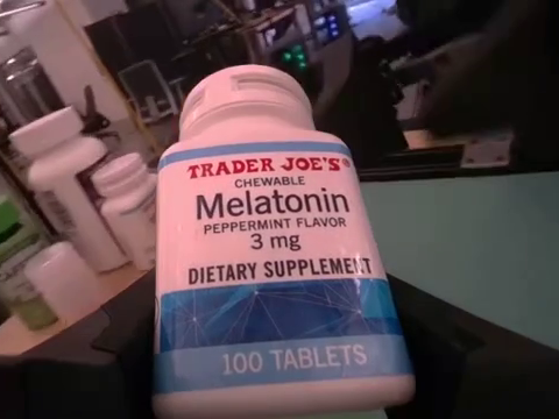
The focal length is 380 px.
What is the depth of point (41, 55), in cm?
437.2
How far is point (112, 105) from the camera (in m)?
4.62
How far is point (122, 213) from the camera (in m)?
0.27
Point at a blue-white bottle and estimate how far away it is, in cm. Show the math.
Location: (276, 256)
Edges: (157, 241), (374, 241)
Size in the image = 374 − 157 = 217 px
True size ≈ 4.3 cm
Distance = focal length × true size ÷ size in the image = 380 × 4.3 ÷ 217 = 7.5 cm
